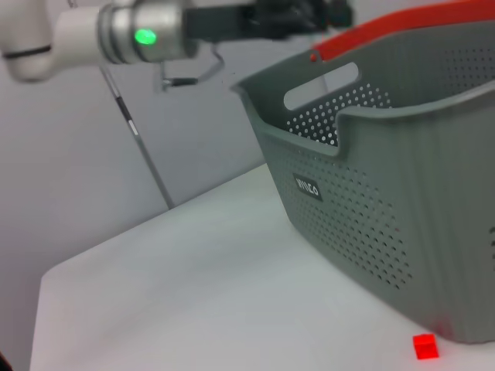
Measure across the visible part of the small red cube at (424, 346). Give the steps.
Actual size ≈ 1.7 cm
Opposite edges: (414, 348), (437, 345)
Size in the image = √((437 − 414)² + (348 − 345)²) = 23 px
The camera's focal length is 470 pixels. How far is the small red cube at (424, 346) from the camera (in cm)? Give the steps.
Depth = focal length × actual size / size in the image = 470 × 1.7 / 23 = 34.7 cm
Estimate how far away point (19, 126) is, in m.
0.742
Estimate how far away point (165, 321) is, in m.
0.538
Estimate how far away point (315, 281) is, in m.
0.503
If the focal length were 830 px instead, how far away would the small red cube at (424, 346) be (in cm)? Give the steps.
Depth = focal length × actual size / size in the image = 830 × 1.7 / 23 = 61.3 cm
